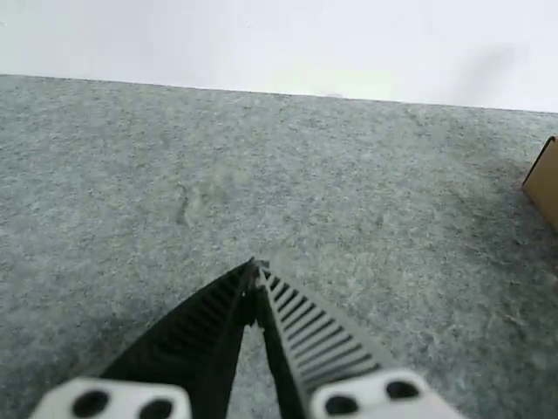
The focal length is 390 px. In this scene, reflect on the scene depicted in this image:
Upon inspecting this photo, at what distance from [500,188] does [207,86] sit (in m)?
0.322

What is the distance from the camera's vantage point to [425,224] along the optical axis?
0.982 feet

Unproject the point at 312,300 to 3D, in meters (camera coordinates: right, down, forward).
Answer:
(0.010, 0.026, 0.112)

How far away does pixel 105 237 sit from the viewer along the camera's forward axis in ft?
0.899

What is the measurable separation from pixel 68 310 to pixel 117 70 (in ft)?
1.027

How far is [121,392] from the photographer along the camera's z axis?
7.2 cm

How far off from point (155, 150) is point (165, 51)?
0.143m

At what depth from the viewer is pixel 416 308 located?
0.242 metres

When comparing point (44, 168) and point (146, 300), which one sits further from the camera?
point (44, 168)

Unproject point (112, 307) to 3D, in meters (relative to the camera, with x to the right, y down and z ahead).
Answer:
(-0.098, 0.058, 0.233)

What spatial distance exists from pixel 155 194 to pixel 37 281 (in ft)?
0.334

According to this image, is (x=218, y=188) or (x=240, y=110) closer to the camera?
(x=218, y=188)

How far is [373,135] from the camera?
0.394 m

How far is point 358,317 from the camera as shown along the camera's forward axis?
9.25 inches

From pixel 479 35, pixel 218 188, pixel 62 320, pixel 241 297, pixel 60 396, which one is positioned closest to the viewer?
pixel 60 396

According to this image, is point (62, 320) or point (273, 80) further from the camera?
point (273, 80)

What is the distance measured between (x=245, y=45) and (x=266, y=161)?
153mm

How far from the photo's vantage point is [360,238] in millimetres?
285

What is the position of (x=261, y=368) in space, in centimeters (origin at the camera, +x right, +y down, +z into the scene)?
(-0.9, 8.4, 20.9)

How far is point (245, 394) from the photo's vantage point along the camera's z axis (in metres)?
0.199

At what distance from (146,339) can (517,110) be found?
491 mm

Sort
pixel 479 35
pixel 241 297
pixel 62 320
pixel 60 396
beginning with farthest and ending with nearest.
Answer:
pixel 479 35 > pixel 62 320 > pixel 241 297 > pixel 60 396

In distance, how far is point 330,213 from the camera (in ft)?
0.996
